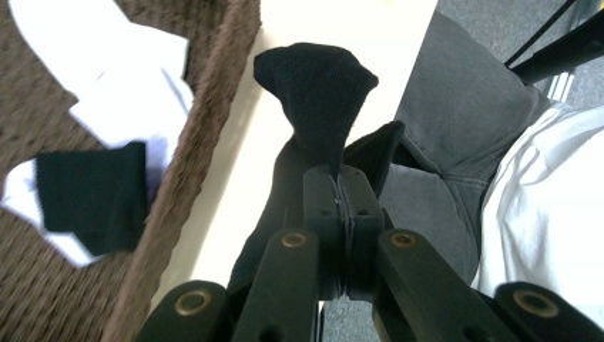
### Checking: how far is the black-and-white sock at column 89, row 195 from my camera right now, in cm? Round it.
26cm

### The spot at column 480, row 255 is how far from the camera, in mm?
447mm

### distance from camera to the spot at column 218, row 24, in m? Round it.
0.30m

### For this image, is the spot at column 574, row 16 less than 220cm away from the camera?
yes

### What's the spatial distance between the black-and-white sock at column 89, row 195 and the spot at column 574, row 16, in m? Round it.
1.68m

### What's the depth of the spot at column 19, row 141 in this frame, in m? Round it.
0.28m

